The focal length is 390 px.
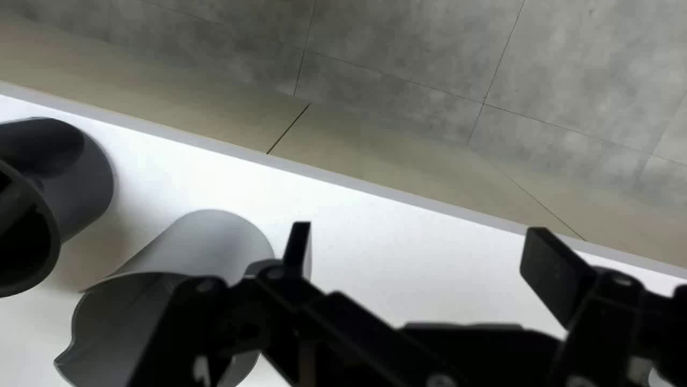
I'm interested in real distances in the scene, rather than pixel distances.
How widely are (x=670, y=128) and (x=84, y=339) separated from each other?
161.2 cm

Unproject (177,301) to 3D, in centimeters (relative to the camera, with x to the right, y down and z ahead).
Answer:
(-4.3, 2.7, 10.0)

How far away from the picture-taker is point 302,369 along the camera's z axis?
98 mm

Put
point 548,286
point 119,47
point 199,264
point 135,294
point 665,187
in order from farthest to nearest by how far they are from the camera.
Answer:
point 665,187 > point 119,47 > point 135,294 > point 199,264 > point 548,286

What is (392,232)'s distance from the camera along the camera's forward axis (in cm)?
48.1

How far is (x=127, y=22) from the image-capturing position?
1.234 m

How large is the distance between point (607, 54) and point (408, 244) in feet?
3.693

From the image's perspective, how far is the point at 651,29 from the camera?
1177 mm

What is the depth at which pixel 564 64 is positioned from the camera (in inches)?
47.69

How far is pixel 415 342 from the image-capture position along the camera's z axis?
0.263ft

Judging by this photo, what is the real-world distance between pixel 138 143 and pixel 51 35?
83.4 centimetres

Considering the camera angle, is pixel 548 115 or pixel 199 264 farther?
pixel 548 115

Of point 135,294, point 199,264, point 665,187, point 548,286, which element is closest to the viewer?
point 548,286

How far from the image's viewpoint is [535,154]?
131.1 cm

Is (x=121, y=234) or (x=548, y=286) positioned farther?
(x=121, y=234)

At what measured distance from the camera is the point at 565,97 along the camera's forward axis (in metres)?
1.244

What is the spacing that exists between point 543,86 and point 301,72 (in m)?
0.761

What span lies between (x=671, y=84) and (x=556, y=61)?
36.9 centimetres

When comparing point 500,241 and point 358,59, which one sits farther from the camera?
point 358,59

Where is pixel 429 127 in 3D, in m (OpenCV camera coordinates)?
(0.273, -0.224, 1.293)

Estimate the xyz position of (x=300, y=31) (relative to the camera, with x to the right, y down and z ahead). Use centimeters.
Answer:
(-14.0, -50.4, 121.2)

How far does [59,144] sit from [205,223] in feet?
0.526

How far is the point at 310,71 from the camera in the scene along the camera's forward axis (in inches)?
49.34
